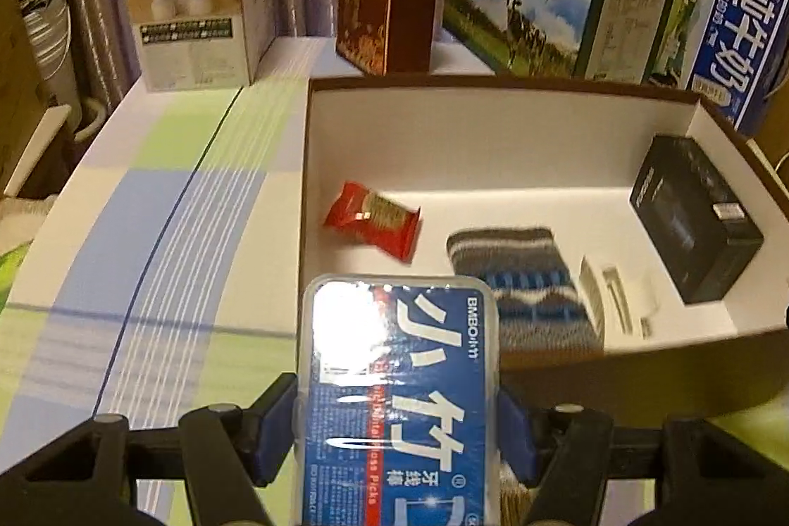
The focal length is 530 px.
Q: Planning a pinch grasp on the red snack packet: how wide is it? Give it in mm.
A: 38 millimeters or so.
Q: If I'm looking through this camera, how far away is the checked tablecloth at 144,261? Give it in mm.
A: Roughly 392 millimeters from the viewpoint.
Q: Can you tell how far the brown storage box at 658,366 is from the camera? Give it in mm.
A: Around 231 millimeters.
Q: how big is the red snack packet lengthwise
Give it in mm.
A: Around 70 millimeters long.
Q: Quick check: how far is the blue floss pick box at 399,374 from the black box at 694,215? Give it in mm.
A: ~333 millimeters
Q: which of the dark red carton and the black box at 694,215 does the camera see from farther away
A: The dark red carton, I'd say.
